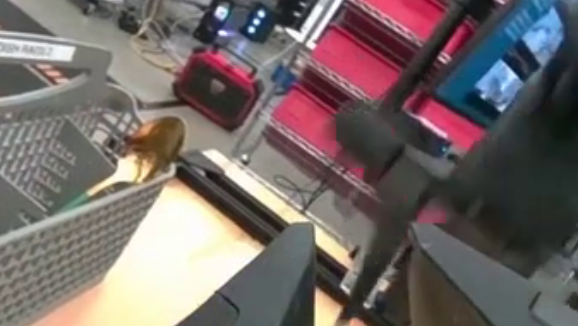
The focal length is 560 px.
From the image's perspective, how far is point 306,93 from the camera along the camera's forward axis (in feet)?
9.060

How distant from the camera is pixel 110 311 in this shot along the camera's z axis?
1.672 feet

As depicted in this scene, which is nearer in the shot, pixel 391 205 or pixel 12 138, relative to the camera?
pixel 391 205

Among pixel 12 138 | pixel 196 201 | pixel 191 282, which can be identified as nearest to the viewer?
pixel 12 138

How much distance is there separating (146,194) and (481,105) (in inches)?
41.94

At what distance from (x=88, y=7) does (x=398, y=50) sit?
8.754 feet

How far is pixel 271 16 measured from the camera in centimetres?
485.2

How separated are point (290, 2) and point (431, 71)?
367.6 cm

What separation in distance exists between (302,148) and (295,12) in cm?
244.8

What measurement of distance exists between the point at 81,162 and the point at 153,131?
2.63 inches

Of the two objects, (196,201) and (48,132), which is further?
(196,201)

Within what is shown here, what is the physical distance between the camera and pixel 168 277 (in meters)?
0.601

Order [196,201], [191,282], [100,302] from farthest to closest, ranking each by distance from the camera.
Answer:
[196,201] > [191,282] > [100,302]

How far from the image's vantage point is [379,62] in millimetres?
2540

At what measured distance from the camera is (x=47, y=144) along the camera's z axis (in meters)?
0.458

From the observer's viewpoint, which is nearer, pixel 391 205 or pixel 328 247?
pixel 391 205

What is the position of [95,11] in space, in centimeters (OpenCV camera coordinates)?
(-142.9, -112.4, 414.0)

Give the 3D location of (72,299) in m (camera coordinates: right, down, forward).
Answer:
(-0.188, 0.119, 0.493)

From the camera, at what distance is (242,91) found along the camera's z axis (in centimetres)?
361.4

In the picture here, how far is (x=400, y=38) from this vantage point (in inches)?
95.39

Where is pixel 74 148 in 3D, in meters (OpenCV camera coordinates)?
(-0.178, -0.012, 0.471)

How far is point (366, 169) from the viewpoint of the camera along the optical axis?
0.285 meters

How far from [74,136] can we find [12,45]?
0.123 meters
